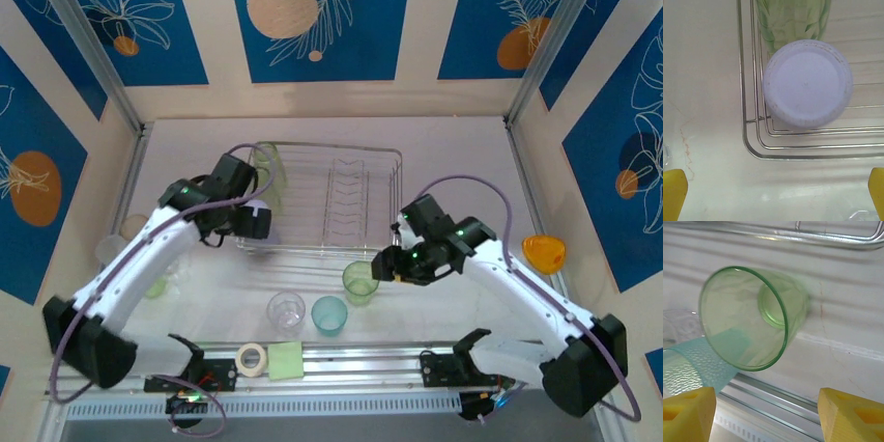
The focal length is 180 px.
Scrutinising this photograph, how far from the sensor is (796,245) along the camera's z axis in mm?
187

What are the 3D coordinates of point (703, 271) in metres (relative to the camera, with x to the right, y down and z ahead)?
(-0.100, -0.086, 0.252)

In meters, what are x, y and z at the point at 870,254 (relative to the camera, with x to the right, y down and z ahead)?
(0.085, -0.069, 0.163)

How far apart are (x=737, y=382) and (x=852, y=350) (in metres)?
0.19

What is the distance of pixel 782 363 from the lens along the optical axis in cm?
24.3

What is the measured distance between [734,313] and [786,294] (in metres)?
0.07

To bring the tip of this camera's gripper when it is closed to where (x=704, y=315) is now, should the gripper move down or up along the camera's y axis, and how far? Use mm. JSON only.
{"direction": "up", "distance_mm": 48}

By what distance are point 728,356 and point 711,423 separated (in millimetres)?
76

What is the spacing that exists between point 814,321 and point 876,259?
8.1 centimetres

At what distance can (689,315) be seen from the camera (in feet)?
0.92

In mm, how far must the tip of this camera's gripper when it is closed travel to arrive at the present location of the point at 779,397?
181

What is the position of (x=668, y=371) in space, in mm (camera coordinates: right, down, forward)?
(-123, 47, 205)

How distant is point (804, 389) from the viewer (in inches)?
9.43

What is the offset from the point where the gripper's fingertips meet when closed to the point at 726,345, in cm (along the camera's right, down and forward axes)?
(-3.9, -2.1, 7.0)

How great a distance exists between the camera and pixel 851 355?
0.20m

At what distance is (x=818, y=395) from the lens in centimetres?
23.3

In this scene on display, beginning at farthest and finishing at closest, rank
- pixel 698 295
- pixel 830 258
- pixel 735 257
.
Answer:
1. pixel 698 295
2. pixel 735 257
3. pixel 830 258

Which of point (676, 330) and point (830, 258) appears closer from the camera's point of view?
point (830, 258)

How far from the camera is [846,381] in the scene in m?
0.21

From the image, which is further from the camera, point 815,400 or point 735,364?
point 815,400

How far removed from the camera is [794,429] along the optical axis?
0.27 metres

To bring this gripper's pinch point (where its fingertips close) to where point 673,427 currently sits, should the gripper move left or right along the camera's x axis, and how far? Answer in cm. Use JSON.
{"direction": "left", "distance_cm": 2.9}

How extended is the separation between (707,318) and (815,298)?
112 mm

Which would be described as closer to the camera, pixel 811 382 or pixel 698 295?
pixel 811 382

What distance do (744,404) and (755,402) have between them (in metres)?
0.03

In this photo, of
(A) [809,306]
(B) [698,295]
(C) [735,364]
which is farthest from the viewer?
(B) [698,295]

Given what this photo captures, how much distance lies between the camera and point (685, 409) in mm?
66
